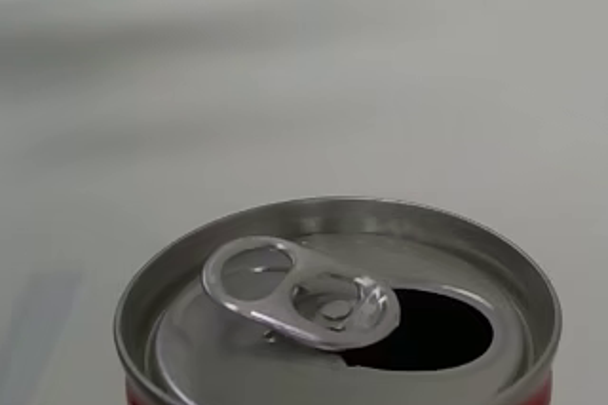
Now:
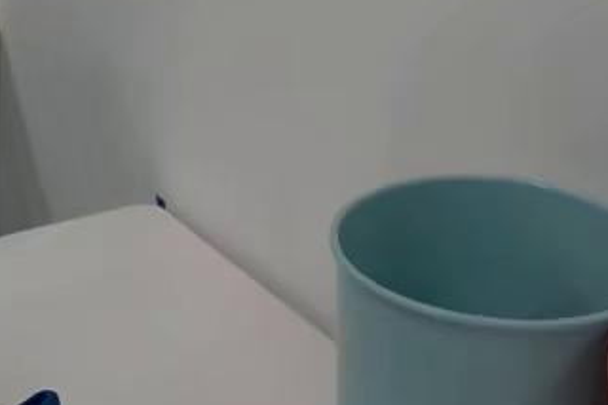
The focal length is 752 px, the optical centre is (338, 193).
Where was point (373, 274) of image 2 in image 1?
out of view
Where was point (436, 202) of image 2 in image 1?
out of view
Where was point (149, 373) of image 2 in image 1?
[506, 8]
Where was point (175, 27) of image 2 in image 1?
out of view
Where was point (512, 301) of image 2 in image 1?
out of view
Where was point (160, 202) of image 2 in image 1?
out of view
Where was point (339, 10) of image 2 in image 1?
out of view
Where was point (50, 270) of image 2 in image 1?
out of view
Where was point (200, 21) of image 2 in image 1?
out of view
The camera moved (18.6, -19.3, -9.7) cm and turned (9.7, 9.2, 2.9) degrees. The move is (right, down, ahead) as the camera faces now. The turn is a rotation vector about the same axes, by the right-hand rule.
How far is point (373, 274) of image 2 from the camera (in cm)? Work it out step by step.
In image 1: out of view, so can't triangulate
Estimated depth ≈ 43.5 cm
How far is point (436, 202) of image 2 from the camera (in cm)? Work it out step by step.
In image 1: out of view, so can't triangulate
Estimated depth ≈ 44.8 cm
